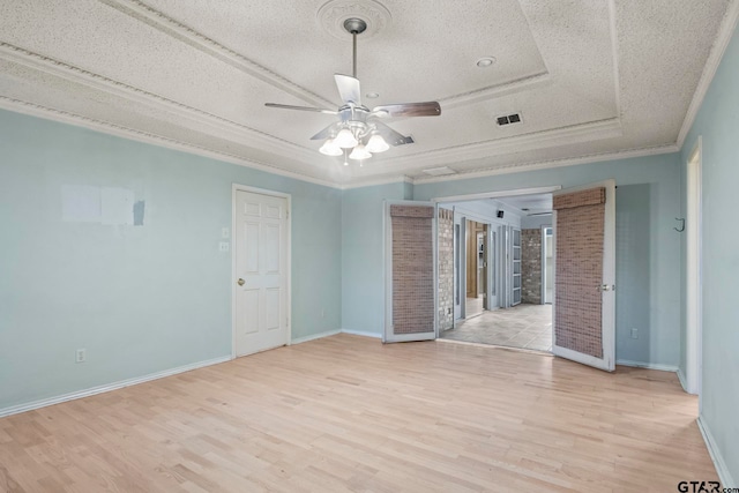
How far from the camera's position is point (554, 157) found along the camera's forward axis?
483 cm

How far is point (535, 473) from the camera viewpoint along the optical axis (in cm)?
226

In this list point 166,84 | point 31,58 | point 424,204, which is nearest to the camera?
point 31,58

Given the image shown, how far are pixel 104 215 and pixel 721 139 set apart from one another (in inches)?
193

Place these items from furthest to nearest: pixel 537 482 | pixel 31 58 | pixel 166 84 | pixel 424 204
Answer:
pixel 424 204 > pixel 166 84 > pixel 31 58 > pixel 537 482

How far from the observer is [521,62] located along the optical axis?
9.32ft

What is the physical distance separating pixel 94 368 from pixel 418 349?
12.2 feet

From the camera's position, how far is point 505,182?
5.38 m

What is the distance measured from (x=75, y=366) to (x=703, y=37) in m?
5.29

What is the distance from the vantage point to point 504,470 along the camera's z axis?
229 centimetres

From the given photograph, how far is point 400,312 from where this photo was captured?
18.8 feet

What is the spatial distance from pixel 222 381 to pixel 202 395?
40cm

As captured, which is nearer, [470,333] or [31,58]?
[31,58]

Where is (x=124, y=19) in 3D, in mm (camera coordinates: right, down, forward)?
(-1468, -1361, 2281)

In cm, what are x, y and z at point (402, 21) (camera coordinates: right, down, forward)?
(20, -140, 236)

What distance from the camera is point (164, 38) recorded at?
2.50 m

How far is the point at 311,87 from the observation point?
3.24 metres

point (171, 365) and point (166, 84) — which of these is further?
point (171, 365)

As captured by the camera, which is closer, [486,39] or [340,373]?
[486,39]

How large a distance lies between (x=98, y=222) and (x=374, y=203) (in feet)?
12.3

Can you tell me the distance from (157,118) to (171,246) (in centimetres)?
140

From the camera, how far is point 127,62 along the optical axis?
9.03ft

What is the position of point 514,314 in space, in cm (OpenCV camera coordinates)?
(322, 152, 848)
